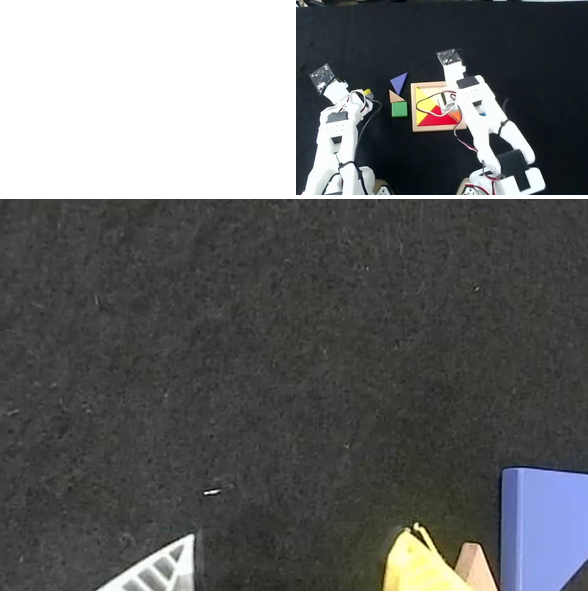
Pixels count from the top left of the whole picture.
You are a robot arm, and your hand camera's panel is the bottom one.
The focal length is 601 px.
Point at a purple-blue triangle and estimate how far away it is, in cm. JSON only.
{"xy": [558, 517], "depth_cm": 17.2}
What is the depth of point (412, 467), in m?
0.172
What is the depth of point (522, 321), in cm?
18.3
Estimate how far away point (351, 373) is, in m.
0.170
